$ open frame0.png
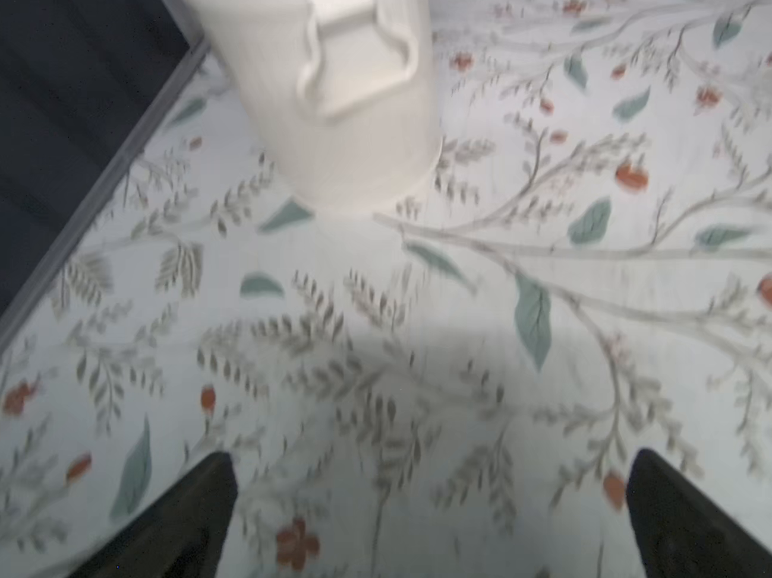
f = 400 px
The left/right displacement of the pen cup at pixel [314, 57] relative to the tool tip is 36 millimeters left.
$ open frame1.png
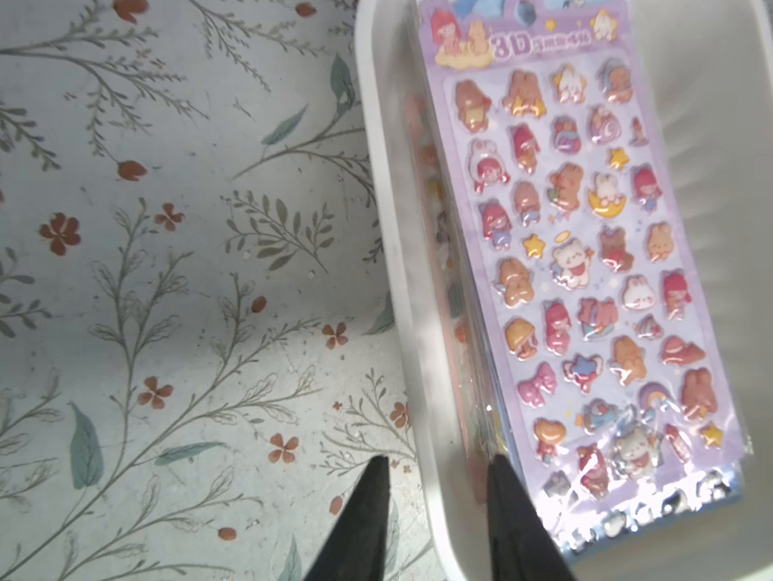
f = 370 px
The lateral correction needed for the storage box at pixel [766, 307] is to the right.
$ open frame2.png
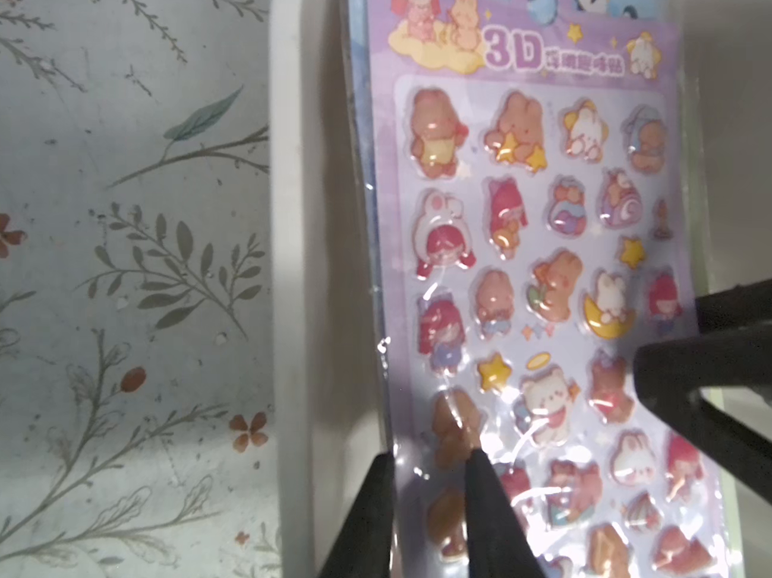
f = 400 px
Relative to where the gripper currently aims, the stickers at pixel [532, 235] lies 27 millimeters right and 43 millimeters up.
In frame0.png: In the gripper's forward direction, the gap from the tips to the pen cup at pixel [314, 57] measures 77 millimeters.
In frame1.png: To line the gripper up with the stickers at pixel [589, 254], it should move 61 millimeters right and 24 millimeters up.
